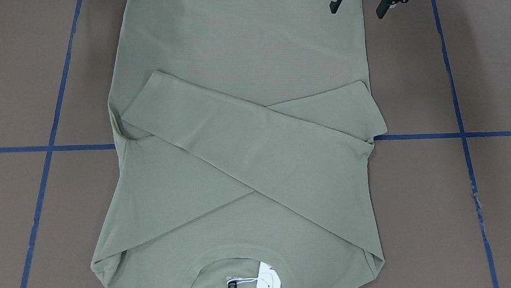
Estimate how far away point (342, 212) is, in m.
0.78
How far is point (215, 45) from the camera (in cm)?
91.4
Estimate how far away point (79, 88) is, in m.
0.86
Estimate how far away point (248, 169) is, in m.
0.81
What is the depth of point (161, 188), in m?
0.78
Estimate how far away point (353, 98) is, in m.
0.88
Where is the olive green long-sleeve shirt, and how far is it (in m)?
(245, 128), 0.831 m
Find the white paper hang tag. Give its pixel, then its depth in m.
(268, 280), 0.726 m
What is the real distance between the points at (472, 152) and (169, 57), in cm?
63.9
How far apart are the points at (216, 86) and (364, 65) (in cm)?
31.1
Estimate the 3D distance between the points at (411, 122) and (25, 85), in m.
0.78
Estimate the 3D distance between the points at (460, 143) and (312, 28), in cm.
38.6
